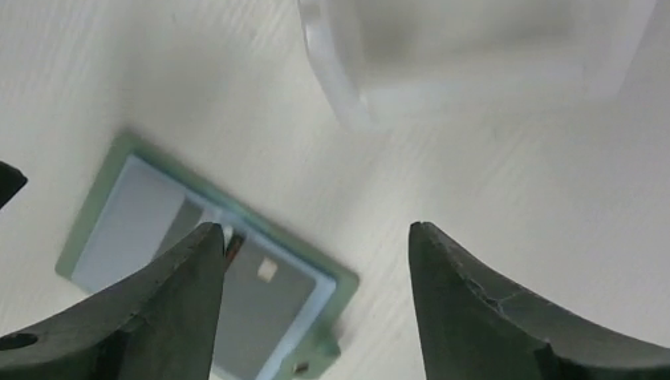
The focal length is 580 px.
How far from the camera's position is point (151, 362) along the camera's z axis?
0.087 meters

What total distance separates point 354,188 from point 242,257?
0.247 ft

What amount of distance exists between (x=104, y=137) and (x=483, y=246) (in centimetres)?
21.7

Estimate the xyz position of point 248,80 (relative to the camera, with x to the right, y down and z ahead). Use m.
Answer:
(-0.045, -0.057, 0.297)

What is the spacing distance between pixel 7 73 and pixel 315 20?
20.8 cm

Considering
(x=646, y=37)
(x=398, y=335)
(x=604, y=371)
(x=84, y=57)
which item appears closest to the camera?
(x=604, y=371)

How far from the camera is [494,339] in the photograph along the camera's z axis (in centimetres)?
8.0

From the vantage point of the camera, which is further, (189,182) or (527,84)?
(189,182)

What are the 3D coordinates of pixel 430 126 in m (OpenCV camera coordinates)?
(0.048, -0.032, 0.290)

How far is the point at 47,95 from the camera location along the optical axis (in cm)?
31.6

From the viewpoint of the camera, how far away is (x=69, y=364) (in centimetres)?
6.0

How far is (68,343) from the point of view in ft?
0.237

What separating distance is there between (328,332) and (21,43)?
236mm

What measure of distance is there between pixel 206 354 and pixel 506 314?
70 millimetres

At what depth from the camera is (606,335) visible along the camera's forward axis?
81 mm

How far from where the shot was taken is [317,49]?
0.701ft

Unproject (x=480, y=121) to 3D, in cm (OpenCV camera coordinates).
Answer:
(7.2, -3.4, 28.6)

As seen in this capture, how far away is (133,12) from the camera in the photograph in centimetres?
29.4

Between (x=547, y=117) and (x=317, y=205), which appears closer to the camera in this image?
(x=547, y=117)

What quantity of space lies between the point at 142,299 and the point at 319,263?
0.756ft

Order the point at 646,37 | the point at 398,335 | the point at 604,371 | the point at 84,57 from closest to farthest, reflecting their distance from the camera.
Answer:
the point at 604,371 → the point at 646,37 → the point at 84,57 → the point at 398,335

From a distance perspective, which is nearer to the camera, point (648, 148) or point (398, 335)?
point (648, 148)

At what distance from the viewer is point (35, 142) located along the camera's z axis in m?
0.327
